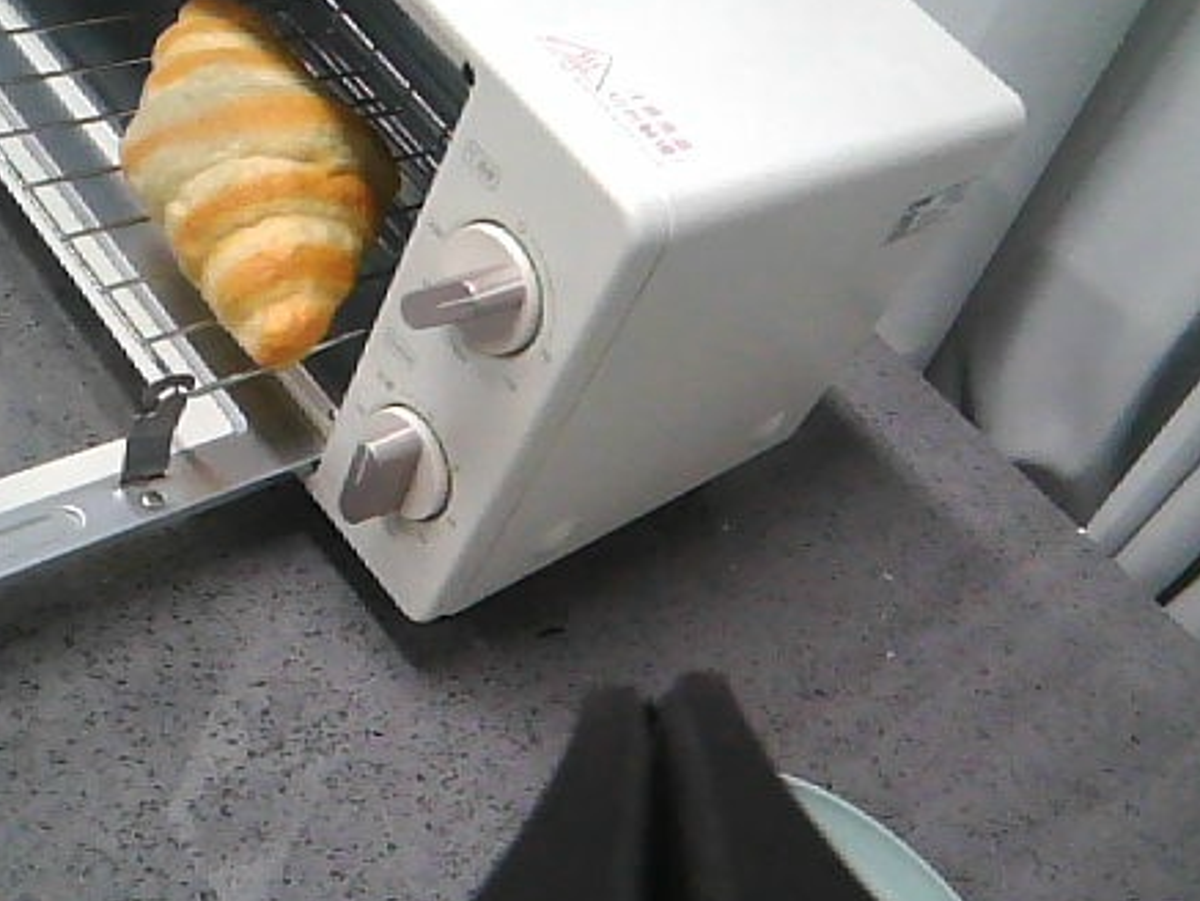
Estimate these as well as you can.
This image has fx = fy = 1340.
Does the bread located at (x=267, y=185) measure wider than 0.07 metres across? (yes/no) Yes.
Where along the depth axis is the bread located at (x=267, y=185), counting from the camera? 0.403 metres.
